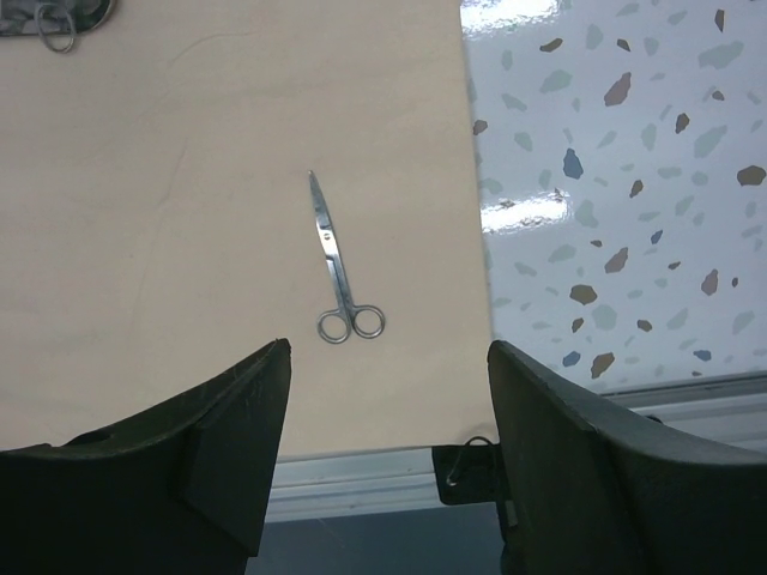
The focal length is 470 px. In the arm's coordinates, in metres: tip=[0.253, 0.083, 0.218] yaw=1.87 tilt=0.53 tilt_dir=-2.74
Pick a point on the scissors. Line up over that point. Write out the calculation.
Scissors: at (348, 312)
Where the gripper would land: (408, 222)
Offset right in the image ≈ -0.046 m
Offset up in the image ≈ -0.073 m
Image right, in the arm's axes = (cos(yaw), sin(yaw)) = (cos(1.87), sin(1.87)) = (-0.295, 0.956)
Image up, in the arm's axes = (-sin(yaw), cos(yaw)) = (-0.956, -0.295)
Move = offset right · image right + offset up · image up = -0.046 · (-0.295, 0.956) + (-0.073) · (-0.956, -0.295) = (0.083, -0.022) m
Target = tip + move = (0.253, 0.083) + (0.083, -0.022) = (0.336, 0.061) m
Length of the move = √(0.083² + (-0.022)²) = 0.086 m
Already lined up (within 0.02 m)? 0.086 ≥ 0.02, so no
